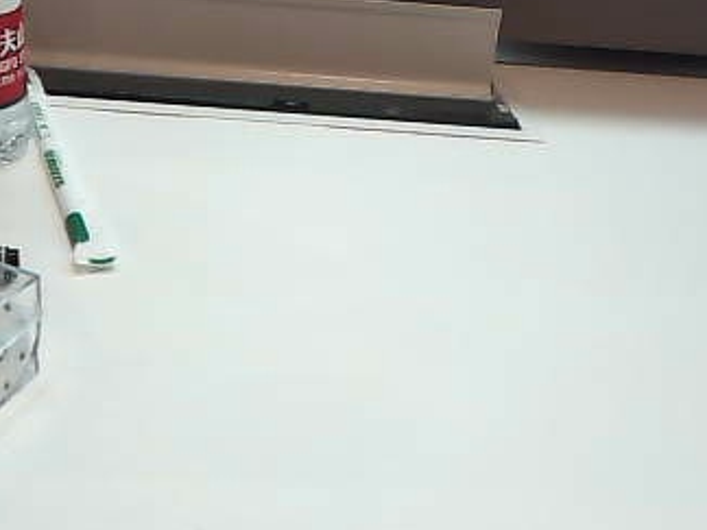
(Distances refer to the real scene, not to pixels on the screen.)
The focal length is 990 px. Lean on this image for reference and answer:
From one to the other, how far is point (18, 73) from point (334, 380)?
0.25 metres

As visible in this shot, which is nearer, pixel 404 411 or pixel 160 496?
pixel 160 496

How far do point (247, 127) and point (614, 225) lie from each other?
22.4cm

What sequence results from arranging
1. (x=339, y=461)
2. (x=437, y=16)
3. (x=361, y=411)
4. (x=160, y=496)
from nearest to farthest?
(x=160, y=496), (x=339, y=461), (x=361, y=411), (x=437, y=16)

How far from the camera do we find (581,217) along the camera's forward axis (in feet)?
1.80

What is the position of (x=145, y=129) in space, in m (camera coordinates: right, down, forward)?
(-0.125, -0.081, 0.586)

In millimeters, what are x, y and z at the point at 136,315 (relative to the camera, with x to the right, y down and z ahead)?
(-92, 21, 415)

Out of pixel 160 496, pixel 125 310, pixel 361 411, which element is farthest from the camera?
pixel 125 310

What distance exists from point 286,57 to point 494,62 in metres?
0.15

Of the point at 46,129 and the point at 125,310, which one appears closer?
the point at 125,310

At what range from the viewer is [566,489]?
356mm

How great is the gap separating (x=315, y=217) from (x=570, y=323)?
14.1 cm

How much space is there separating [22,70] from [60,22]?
0.17 m

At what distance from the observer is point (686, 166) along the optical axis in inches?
24.64

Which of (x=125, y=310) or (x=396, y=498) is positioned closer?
(x=396, y=498)

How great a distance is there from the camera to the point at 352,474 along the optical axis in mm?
347

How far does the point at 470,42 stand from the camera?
71.0cm

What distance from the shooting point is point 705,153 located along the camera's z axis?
2.127 ft

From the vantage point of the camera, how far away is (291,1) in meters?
0.68

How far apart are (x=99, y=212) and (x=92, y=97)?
0.16m

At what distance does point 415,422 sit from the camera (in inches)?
14.84

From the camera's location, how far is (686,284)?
49.5 centimetres

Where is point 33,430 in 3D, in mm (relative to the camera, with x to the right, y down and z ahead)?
(-112, 58, 346)
